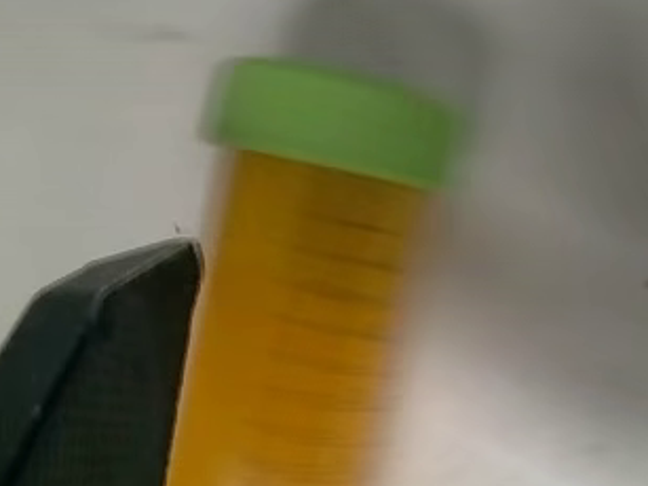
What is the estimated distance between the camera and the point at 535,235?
0.400 feet

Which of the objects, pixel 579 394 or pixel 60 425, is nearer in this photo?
pixel 60 425

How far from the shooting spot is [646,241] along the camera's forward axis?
117mm

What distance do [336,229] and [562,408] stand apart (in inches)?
1.71

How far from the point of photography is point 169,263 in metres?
0.092

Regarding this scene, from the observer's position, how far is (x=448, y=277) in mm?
125

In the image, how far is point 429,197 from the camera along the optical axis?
4.91 inches

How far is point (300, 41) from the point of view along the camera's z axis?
13.1 centimetres

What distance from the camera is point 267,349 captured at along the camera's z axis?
0.372 ft

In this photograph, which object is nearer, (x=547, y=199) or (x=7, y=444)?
(x=7, y=444)

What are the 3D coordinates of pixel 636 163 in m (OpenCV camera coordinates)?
(0.046, -0.012, 0.118)

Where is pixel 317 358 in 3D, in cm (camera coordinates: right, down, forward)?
(-0.1, 1.6, 11.5)

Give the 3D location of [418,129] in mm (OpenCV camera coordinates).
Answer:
(13, -16, 113)

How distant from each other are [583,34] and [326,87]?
0.139ft

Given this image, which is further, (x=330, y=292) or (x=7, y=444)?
(x=330, y=292)

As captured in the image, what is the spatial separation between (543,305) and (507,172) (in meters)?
0.020

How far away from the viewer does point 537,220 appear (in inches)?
4.80

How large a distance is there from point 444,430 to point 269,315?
0.034 m

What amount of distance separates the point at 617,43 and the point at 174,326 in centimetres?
7.6

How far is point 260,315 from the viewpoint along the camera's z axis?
0.113 metres
